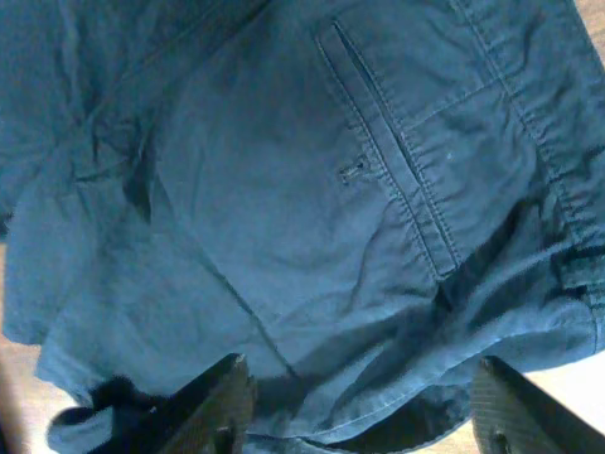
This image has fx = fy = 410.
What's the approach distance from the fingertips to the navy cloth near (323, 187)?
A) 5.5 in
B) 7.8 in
A
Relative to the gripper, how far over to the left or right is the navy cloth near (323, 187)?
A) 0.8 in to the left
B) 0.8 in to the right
A
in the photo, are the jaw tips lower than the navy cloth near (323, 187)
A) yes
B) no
A
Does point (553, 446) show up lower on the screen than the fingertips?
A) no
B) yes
B
